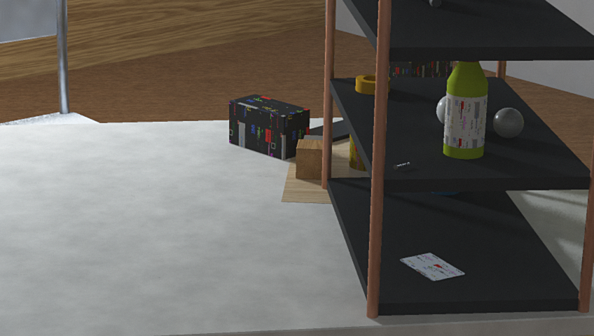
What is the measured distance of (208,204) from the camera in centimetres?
213.4

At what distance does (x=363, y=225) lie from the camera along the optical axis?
2004mm

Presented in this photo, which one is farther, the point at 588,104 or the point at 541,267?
the point at 588,104

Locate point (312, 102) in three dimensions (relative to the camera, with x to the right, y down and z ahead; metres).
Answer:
(0.065, -0.272, 5.471)

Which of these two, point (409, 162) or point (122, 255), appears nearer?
point (409, 162)

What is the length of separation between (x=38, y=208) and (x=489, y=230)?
2.329 feet

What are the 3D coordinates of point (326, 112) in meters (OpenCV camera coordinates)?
(0.048, -0.092, 2.168)

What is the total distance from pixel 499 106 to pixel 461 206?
7.08 inches

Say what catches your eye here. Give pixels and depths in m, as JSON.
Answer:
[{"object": "cube", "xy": [309, 159], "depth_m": 2.246}, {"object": "box", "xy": [267, 125], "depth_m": 2.357}]

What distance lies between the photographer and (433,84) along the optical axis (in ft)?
6.990

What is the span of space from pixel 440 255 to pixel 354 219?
0.184 m

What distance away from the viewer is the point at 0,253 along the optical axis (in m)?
1.921

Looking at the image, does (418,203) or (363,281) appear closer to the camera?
(363,281)

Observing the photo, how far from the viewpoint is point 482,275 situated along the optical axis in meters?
1.832

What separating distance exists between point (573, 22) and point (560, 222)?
0.415 meters

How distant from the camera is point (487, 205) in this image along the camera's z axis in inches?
82.65

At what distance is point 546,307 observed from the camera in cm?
176.4

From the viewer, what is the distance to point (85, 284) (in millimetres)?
1823
